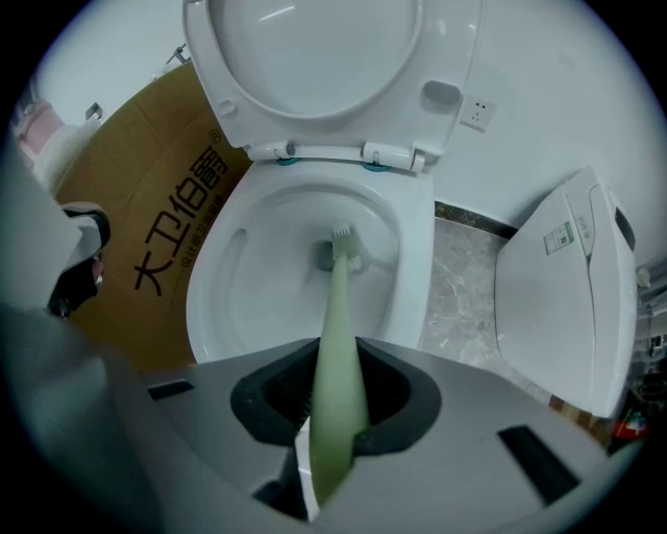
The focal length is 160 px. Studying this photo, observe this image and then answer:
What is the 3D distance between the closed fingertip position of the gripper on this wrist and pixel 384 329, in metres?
0.089

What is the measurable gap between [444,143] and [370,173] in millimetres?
117

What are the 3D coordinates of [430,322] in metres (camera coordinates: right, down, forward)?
(0.337, 0.214, 0.495)

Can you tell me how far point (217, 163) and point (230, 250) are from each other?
235 mm

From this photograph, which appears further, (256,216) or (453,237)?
(453,237)

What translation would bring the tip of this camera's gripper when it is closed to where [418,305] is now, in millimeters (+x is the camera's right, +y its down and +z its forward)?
(100, -5, 57)

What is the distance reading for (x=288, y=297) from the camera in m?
0.345

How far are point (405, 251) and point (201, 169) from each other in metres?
0.442

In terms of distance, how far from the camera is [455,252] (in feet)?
1.851

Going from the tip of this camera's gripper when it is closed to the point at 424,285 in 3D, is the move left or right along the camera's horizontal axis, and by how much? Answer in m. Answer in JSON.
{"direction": "right", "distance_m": 0.110}

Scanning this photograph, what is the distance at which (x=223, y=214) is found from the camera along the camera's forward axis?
25.1 centimetres

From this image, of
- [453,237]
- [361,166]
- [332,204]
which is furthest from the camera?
[453,237]

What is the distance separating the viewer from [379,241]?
27.9cm

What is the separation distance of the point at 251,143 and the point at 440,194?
0.627 m

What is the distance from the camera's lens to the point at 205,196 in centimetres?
29.0

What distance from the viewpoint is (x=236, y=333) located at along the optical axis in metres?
0.238

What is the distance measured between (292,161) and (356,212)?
6.20 inches

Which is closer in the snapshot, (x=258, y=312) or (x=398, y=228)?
(x=398, y=228)

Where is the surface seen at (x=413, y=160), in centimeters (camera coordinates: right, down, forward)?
(10.8, -14.6, 18.6)

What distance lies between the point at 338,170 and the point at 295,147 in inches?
3.51

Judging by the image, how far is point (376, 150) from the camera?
0.635 ft

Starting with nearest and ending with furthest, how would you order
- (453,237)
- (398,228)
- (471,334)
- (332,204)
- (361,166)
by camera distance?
(398,228) → (361,166) → (332,204) → (471,334) → (453,237)

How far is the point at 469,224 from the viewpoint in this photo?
582 millimetres

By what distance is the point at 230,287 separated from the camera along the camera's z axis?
268 millimetres

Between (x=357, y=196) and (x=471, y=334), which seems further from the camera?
(x=471, y=334)

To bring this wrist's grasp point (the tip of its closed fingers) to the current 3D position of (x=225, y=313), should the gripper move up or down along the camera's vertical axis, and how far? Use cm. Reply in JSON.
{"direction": "down", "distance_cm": 3.8}

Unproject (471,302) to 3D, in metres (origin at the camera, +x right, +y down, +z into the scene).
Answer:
(0.523, 0.155, 0.491)
